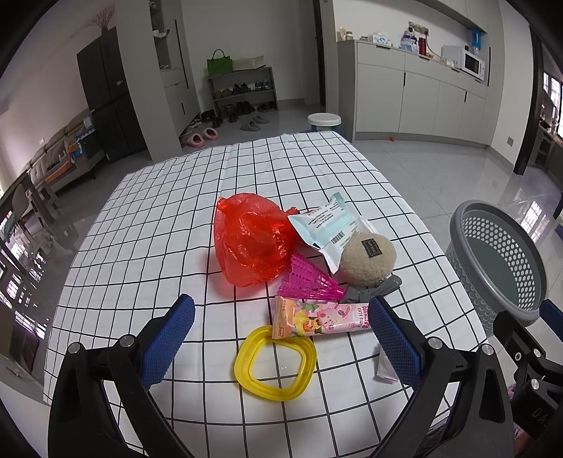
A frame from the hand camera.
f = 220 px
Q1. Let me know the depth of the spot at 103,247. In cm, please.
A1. The depth is 32.9 cm.

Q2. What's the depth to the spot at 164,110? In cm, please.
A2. 144.5 cm.

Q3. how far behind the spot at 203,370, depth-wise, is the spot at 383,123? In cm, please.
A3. The spot at 383,123 is 123.3 cm farther back.

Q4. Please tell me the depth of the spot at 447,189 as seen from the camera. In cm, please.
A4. About 106.7 cm from the camera.

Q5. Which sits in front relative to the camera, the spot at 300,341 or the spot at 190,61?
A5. The spot at 300,341.

